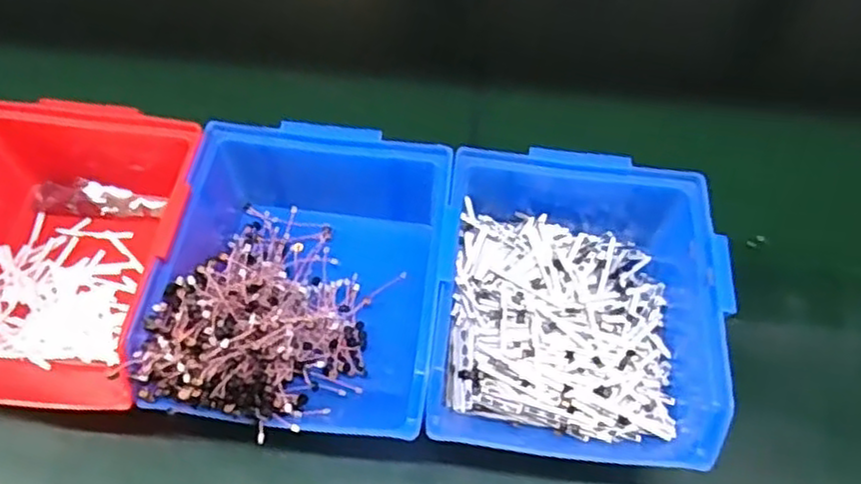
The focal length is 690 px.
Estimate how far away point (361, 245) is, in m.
0.295
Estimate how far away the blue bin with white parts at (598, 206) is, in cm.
33.9
